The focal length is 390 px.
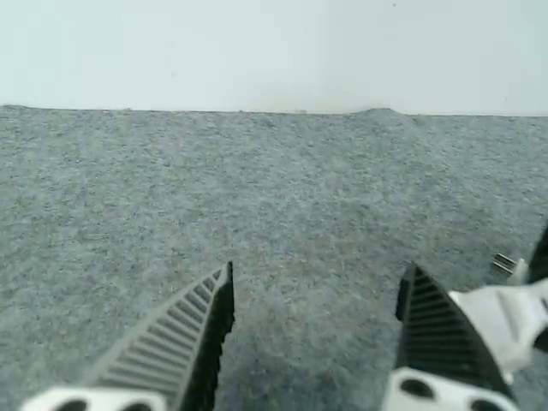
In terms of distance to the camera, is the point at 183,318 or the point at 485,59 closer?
the point at 183,318

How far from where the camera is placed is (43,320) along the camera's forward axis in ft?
0.628

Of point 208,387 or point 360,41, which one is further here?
point 360,41

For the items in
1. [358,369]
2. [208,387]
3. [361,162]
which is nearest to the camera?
[208,387]

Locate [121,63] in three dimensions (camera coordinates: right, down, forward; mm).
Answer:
(-136, -129, 368)

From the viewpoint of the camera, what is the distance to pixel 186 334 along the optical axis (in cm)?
9.2

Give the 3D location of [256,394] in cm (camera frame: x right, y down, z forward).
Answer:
(-0.4, 9.1, 18.3)

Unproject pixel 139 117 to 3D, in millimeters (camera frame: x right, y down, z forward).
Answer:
(-105, -70, 326)

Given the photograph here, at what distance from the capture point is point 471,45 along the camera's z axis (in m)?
0.386

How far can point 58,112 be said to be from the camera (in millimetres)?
314

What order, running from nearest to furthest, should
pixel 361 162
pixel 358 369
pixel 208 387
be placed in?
pixel 208 387 → pixel 358 369 → pixel 361 162

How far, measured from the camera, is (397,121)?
374 millimetres

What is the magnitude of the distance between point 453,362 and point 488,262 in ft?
0.725

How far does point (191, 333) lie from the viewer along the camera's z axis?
0.302 feet

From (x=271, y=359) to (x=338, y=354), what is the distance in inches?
1.48

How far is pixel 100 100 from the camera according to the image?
382 mm

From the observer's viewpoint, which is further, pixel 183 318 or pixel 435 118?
pixel 435 118

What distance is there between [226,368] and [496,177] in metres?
0.286

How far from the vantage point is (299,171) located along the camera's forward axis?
29.7cm

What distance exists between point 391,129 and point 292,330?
228mm

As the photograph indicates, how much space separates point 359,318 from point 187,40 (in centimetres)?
28.7

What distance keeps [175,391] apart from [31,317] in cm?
15.2

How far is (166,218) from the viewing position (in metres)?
0.249
